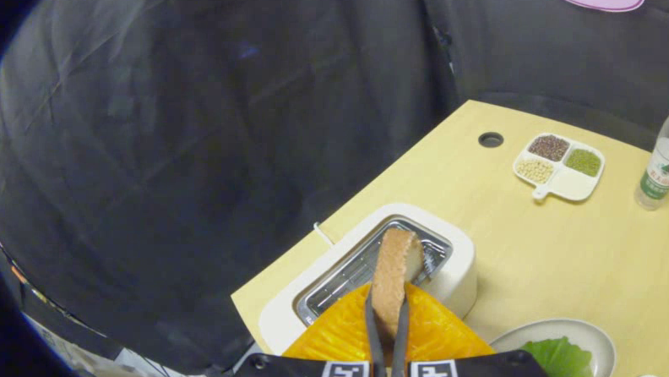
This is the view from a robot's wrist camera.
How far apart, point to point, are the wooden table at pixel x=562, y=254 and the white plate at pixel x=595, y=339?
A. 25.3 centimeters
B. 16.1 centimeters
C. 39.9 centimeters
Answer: B
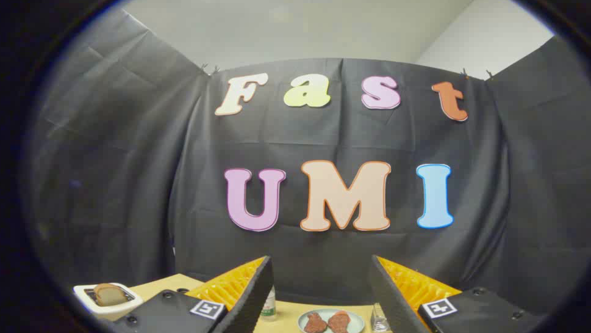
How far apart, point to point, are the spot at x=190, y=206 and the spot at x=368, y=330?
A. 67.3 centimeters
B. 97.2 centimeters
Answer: B
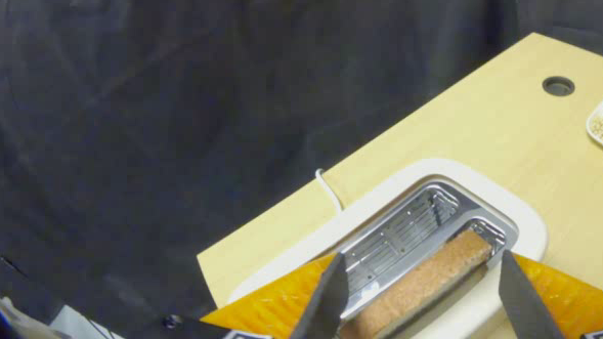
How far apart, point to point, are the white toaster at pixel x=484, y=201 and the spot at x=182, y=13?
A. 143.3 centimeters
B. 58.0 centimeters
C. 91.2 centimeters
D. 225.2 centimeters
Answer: B
